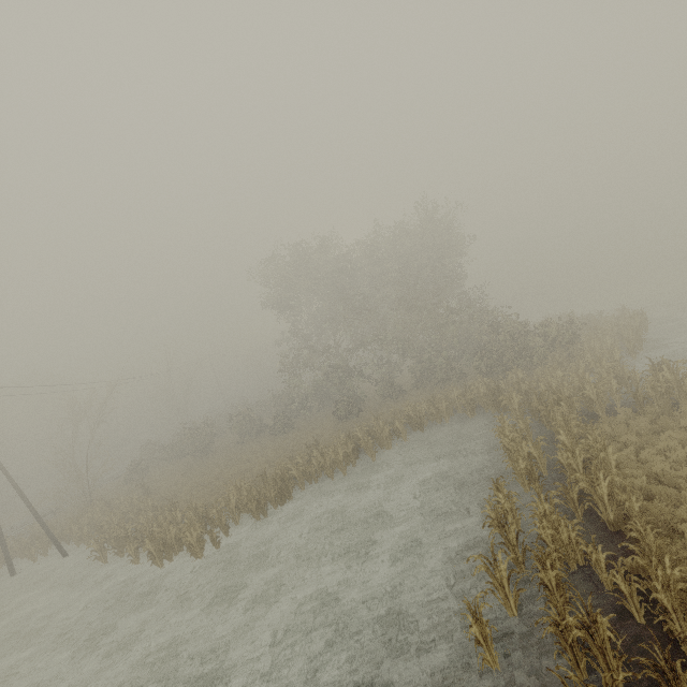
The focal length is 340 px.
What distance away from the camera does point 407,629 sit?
846 centimetres

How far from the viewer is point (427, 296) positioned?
28.0 metres

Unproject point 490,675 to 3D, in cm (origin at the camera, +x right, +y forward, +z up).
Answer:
(289, 678, -656)

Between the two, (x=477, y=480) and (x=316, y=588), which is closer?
(x=316, y=588)

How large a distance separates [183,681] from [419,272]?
2761 cm

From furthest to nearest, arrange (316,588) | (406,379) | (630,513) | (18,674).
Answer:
(406,379) > (18,674) > (316,588) > (630,513)

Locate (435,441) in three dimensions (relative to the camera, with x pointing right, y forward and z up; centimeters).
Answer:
(514, 1923, -550)

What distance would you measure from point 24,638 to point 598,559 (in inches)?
855

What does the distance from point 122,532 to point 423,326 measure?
2413 centimetres

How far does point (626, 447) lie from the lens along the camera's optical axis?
12.3 m

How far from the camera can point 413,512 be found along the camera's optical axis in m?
13.3

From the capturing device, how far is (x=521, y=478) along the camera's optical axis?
11.9 meters

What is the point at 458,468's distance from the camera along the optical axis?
15.3 m

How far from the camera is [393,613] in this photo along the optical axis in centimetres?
909

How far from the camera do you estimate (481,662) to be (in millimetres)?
7078

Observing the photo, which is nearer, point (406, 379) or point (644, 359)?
point (644, 359)

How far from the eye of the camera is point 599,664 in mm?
6273

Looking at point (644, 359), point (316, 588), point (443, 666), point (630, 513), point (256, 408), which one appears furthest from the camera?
point (256, 408)

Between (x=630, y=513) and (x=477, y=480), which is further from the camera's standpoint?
(x=477, y=480)

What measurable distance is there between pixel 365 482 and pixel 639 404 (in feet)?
40.3
